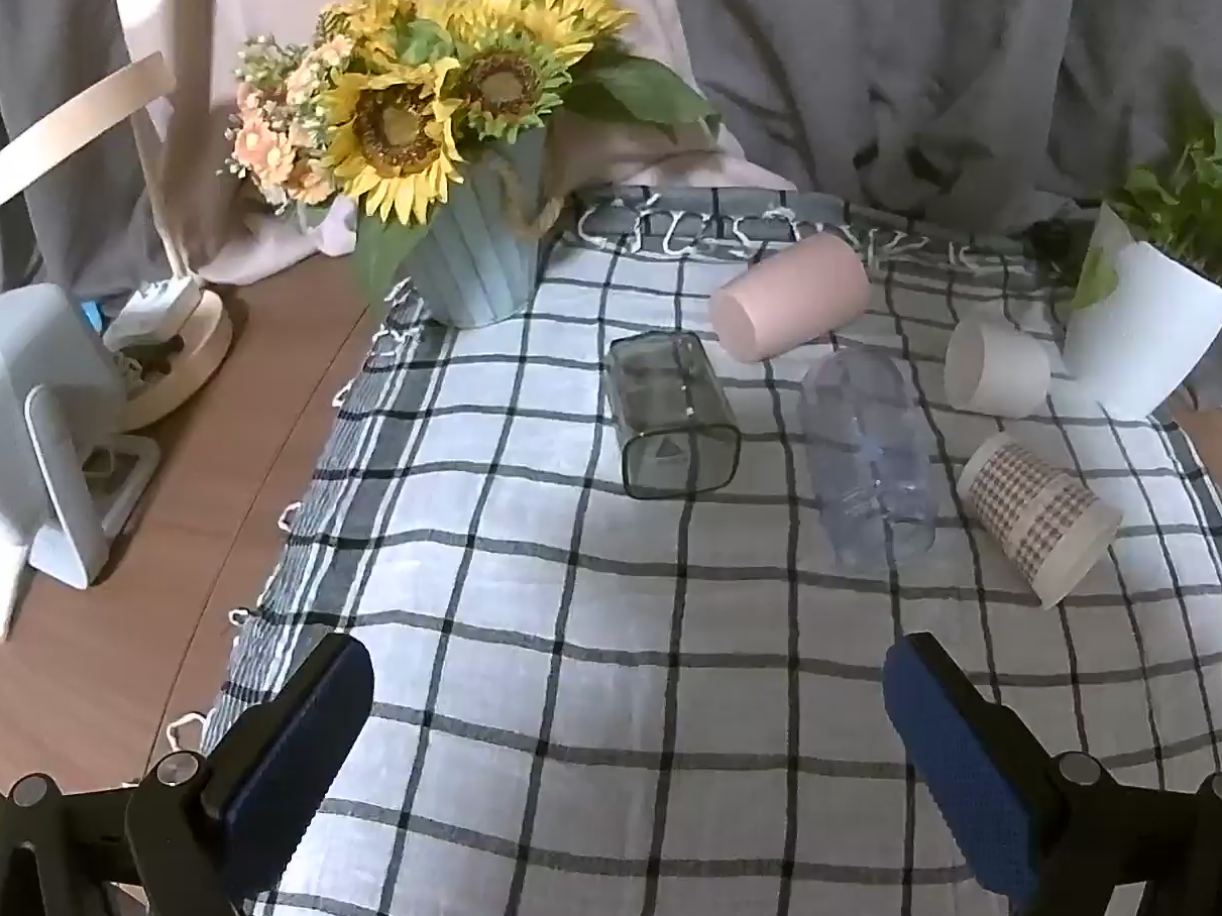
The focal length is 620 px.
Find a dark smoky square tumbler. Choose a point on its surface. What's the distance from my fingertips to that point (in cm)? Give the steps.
Where the fingertips would meet: at (626, 623), depth ≈ 13.1 cm
Dark smoky square tumbler: at (671, 413), depth ≈ 33.2 cm
Forward = object depth - fingertip depth = 33.2 - 13.1 = 20.1 cm
Right of the fingertips ≈ 2.4 cm
Down from the fingertips ≈ -6.1 cm
Total distance = sqrt(forward^2 + right^2 + down^2) = sqrt(20.1^2 + 2.4^2 + (-6.1)^2) = 21.1 cm
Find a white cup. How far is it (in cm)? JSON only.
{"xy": [999, 367], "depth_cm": 36.0}
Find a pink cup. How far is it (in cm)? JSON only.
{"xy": [792, 297], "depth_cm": 41.0}
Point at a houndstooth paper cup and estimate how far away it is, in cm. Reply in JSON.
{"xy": [1034, 520], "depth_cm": 28.6}
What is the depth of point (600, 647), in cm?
30.5
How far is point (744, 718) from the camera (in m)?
0.278
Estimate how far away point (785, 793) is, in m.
0.252
